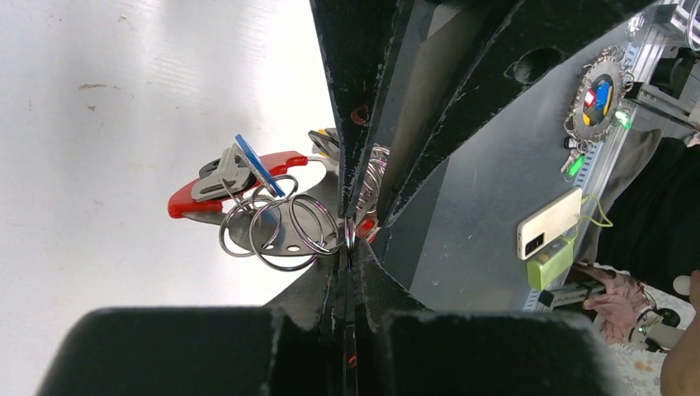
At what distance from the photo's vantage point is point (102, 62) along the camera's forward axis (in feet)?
0.880

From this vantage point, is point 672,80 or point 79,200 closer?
point 79,200

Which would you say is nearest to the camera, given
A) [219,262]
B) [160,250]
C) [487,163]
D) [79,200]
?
[79,200]

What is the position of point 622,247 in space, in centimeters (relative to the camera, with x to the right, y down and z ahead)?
(70.0, 12.2, 92.4)

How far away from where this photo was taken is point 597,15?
2.40 inches

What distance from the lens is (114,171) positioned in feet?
0.972

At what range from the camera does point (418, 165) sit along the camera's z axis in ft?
0.333

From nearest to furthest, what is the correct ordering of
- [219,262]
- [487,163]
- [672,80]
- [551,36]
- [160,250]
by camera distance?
[551,36] < [160,250] < [219,262] < [487,163] < [672,80]

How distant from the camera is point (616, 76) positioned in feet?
1.962

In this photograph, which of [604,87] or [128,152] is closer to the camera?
[128,152]

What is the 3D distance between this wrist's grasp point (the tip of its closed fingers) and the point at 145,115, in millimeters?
240

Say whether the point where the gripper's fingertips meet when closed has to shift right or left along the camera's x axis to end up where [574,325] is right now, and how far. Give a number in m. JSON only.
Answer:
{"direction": "right", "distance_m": 0.022}

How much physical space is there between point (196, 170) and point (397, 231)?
10.20 inches

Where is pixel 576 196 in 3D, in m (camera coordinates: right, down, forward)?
(0.413, -0.008, 0.660)

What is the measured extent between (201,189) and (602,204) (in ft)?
3.357

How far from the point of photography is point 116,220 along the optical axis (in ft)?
1.016

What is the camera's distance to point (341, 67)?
78 mm

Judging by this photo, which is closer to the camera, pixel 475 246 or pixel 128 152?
pixel 128 152

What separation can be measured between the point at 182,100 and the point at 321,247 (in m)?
0.247

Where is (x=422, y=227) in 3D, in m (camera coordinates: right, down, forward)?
(0.094, 0.036, 0.496)

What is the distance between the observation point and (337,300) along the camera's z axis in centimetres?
8.6

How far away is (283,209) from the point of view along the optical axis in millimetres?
130

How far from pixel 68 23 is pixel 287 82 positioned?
0.544 feet

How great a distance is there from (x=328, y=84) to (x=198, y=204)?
0.085 m

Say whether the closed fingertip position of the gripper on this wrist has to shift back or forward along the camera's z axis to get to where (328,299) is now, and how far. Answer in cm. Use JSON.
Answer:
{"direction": "back", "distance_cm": 6.7}

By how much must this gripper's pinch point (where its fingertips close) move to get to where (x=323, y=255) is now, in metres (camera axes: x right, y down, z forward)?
(-0.008, -0.001, -0.031)

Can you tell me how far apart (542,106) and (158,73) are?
20.15 inches
